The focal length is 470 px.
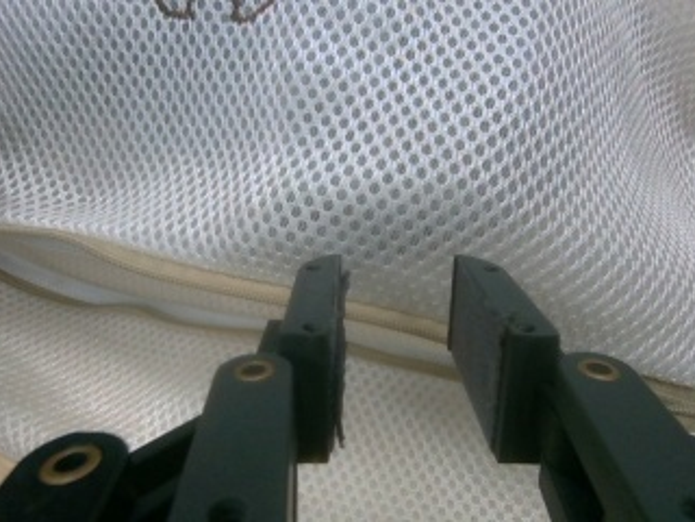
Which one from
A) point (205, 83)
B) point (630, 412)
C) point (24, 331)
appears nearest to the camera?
point (630, 412)

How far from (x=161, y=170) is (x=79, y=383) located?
10.1 centimetres

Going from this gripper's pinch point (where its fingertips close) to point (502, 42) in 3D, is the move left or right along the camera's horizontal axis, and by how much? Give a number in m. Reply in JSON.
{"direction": "right", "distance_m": 0.024}

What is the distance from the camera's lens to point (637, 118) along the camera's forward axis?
0.480 ft

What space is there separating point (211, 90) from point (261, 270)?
59 millimetres

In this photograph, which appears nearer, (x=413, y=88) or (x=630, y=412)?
(x=630, y=412)

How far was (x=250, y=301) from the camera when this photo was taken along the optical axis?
5.33 inches

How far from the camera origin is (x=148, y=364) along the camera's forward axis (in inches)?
7.30

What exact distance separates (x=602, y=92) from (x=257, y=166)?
0.321 ft

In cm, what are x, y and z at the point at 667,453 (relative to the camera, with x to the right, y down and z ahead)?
(3.6, 2.2, 5.3)

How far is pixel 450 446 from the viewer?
5.27 inches

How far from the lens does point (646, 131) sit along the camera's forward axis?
15.3cm

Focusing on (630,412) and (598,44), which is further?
(598,44)

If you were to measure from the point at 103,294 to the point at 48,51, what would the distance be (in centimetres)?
9.1

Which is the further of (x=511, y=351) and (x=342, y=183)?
(x=342, y=183)

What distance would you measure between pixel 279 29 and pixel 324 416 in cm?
10.7

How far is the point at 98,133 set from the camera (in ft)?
0.485

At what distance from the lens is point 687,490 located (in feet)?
0.158

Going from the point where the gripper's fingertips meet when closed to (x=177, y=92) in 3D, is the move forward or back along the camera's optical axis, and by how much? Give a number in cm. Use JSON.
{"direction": "forward", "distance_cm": 2.9}

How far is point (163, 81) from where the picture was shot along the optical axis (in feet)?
0.465

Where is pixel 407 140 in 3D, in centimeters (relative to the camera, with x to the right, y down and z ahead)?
(1.3, -2.6, 10.3)

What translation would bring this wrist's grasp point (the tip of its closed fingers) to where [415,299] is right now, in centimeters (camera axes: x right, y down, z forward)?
(0.6, 0.1, 0.2)

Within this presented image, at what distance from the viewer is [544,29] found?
0.109 meters

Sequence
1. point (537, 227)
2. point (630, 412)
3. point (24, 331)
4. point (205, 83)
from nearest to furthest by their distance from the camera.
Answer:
point (630, 412) < point (537, 227) < point (205, 83) < point (24, 331)

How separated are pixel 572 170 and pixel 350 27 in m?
0.067

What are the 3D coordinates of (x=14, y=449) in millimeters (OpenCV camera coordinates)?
(-127, 71, 179)

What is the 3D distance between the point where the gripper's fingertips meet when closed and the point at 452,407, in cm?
4.8
